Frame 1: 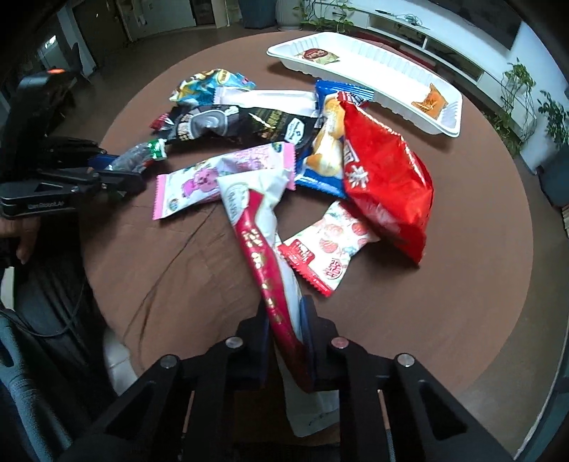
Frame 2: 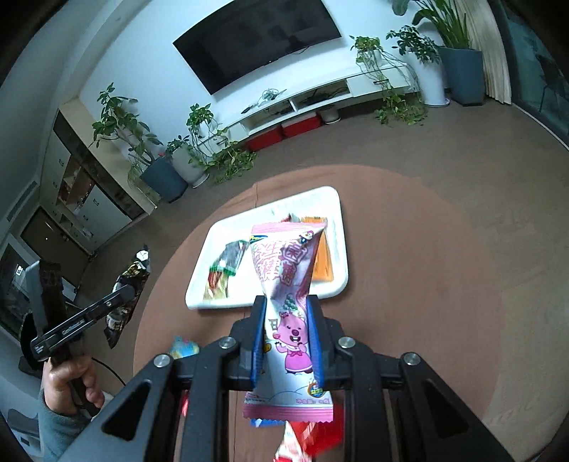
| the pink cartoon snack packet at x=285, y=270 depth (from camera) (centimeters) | 10.2 |
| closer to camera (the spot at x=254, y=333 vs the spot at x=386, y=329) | spot at x=254, y=333 |
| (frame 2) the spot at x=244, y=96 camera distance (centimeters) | 167.4 |
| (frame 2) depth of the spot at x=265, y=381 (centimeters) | 7.8 |
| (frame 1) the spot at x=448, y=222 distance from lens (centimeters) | 14.6 |
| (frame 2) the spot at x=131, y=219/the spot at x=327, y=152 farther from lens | spot at x=131, y=219 |
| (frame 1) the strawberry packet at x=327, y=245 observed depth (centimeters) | 13.2 |
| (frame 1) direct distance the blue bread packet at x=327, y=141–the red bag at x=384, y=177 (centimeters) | 4.9 |
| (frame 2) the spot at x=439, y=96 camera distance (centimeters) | 110.8 |
